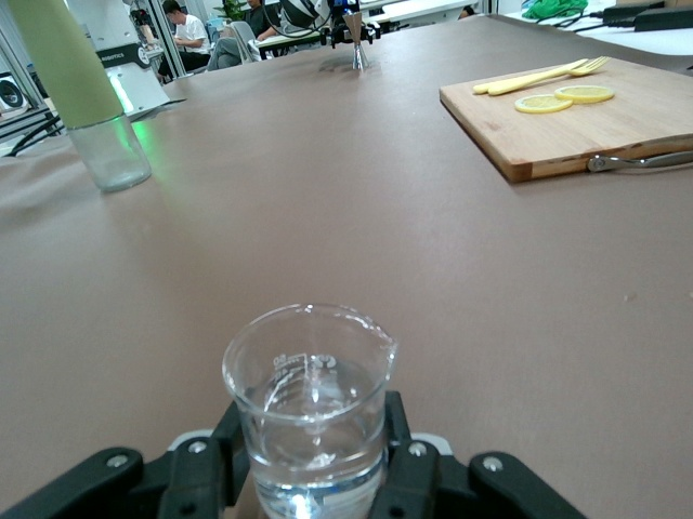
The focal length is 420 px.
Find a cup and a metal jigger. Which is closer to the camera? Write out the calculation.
Cup: pixel (309, 367), depth ~ 16.5 cm
Metal jigger: pixel (352, 21), depth ~ 95.0 cm
Compare the depths: 16.5 < 95.0
Closer: cup
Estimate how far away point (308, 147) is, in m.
0.54
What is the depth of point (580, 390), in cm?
17.4
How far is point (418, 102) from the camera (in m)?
0.63
